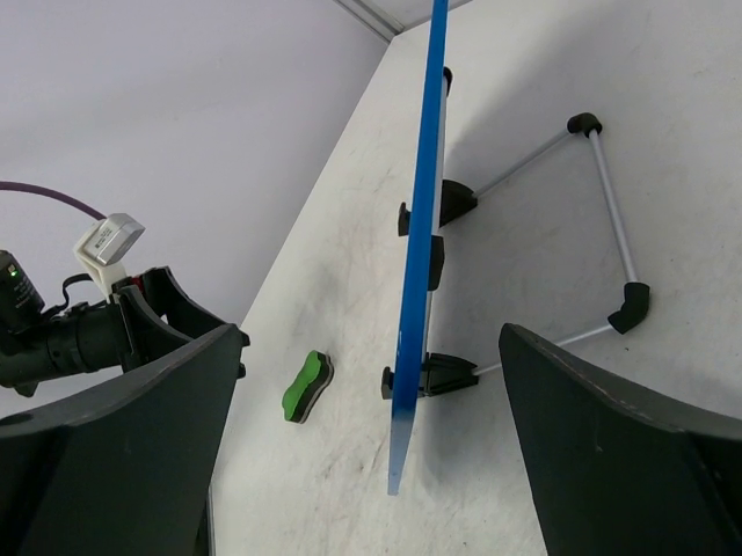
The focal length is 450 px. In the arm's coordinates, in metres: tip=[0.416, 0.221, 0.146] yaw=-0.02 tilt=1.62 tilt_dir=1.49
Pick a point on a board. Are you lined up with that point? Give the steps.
Board: at (429, 170)
Going straight down, the gripper lands at: (597, 442)
Error right in the image: about 0.048 m, after correcting for the viewing angle (in raw pixels, the point is left of the landing spot)
Error up in the image: about 0.026 m
Image right, in the arm's axes = (cos(yaw), sin(yaw)) = (cos(-0.02), sin(-0.02)) = (1.000, -0.020)
Image up, in the arm's axes = (-sin(yaw), cos(yaw)) = (0.020, 1.000)
Move = error right * image right + error up * image up = 0.048 * (1.000, -0.020) + 0.026 * (0.020, 1.000) = (0.049, 0.025) m
New position = tip + move = (0.416, 0.221) + (0.049, 0.025) = (0.465, 0.246) m
Distance to move = sqrt(0.049^2 + 0.025^2) = 0.055 m
Lined up (within 0.02 m)? 0.055 >= 0.02, so no
